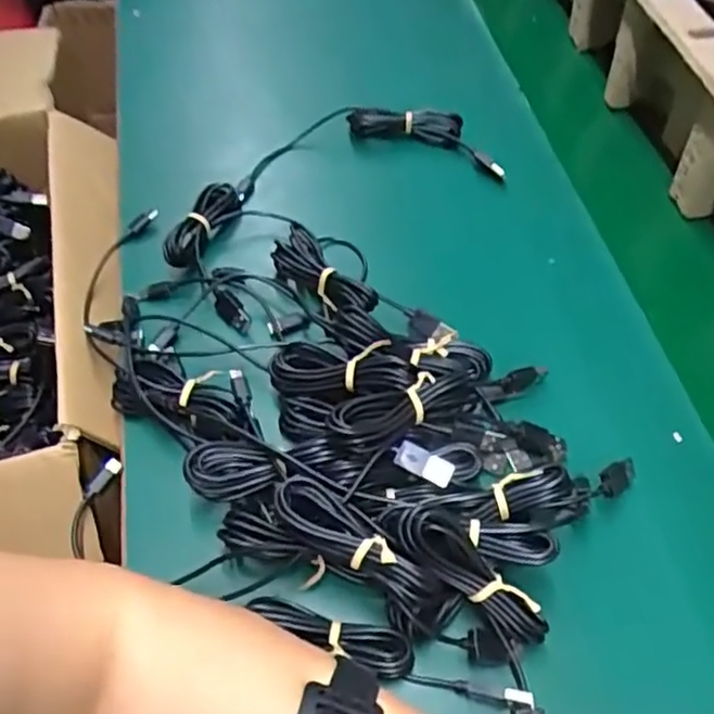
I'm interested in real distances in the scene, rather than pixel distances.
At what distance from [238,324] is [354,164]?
7.69 inches

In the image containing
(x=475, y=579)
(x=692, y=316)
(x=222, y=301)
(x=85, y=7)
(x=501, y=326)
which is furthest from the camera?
(x=85, y=7)

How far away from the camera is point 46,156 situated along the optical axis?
25.63 inches

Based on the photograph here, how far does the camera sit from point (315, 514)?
0.348 metres

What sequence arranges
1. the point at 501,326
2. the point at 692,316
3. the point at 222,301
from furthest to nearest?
1. the point at 501,326
2. the point at 692,316
3. the point at 222,301

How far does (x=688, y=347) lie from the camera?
0.562m

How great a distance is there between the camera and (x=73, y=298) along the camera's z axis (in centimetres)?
50.4

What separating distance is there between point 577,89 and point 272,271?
13.60 inches

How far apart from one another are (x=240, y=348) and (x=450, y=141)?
26.9cm

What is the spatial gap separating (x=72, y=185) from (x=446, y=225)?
0.330 m

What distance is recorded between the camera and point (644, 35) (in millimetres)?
529

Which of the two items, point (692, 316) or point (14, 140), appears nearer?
point (692, 316)

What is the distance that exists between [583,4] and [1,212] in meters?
0.555

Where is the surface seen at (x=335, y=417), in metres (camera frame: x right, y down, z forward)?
(-0.011, 0.032, 0.375)

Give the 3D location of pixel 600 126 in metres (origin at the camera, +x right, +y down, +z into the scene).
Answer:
(0.218, -0.207, 0.634)

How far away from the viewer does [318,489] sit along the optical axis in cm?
35.8

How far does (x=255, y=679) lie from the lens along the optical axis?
29.5 cm

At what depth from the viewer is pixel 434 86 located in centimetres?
109.9

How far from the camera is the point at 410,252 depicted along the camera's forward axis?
0.637 meters

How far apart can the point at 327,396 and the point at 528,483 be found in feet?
0.417

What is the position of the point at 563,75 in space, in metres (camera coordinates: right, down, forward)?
(0.188, -0.256, 0.643)

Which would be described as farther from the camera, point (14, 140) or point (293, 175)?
point (14, 140)

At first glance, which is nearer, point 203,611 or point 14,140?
point 203,611
